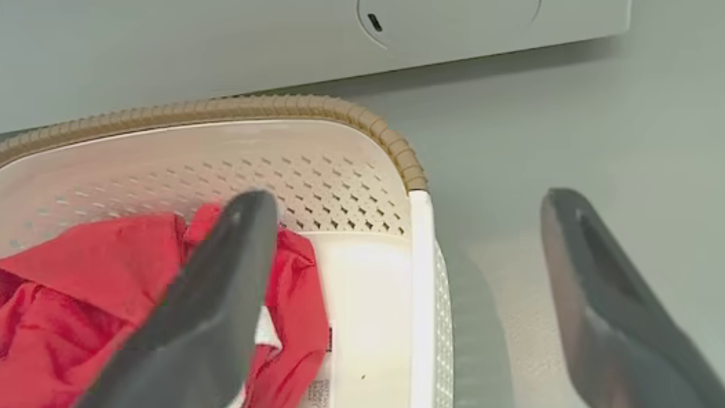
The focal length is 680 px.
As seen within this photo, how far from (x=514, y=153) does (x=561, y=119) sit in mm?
38

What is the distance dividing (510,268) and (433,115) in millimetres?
127

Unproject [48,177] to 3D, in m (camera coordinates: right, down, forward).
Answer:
(-0.177, -0.015, 0.404)

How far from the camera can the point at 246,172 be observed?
39.8 centimetres

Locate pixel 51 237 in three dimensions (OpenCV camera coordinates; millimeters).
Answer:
(-186, 20, 429)

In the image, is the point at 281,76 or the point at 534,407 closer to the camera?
the point at 534,407

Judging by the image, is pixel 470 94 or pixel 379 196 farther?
pixel 470 94

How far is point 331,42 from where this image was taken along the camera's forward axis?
1.429ft

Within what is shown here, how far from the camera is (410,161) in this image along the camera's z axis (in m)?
0.289

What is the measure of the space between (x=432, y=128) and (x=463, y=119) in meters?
0.023

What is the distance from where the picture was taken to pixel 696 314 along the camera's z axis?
36.1 centimetres

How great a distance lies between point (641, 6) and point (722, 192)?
14.5 centimetres

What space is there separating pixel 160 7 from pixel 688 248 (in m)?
0.339

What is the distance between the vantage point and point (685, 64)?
41.8cm

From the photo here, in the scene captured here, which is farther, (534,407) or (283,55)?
(283,55)

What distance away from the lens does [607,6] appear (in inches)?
15.59

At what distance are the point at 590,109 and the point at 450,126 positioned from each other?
0.095 meters

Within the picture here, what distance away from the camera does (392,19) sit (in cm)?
41.4

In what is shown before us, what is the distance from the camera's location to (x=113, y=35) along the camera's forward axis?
1.448ft

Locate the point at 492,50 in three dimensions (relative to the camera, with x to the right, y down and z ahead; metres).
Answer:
(0.085, -0.101, 0.438)

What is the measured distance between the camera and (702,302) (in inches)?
14.25
